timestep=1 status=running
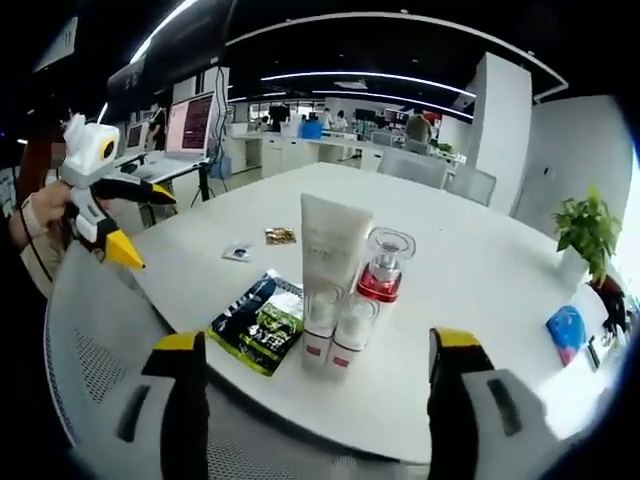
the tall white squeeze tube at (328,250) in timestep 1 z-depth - 17 cm
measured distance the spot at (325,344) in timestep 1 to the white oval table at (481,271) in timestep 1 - 43 cm
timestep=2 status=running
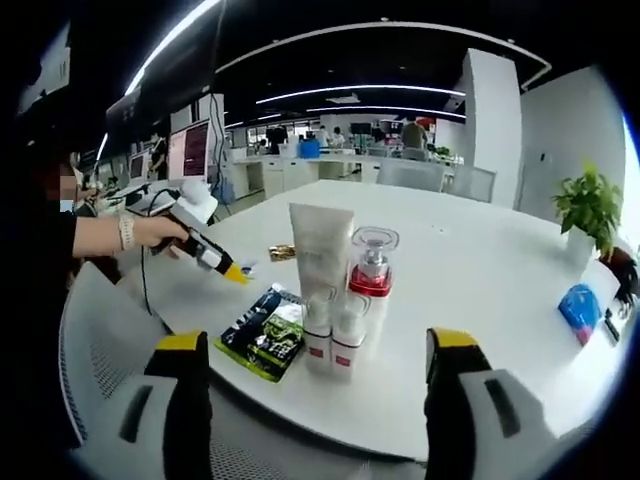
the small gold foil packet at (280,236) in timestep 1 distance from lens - 46 cm
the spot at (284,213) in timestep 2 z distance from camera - 73 cm
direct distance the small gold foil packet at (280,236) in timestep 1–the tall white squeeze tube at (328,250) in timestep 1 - 31 cm
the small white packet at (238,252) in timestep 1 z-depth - 40 cm
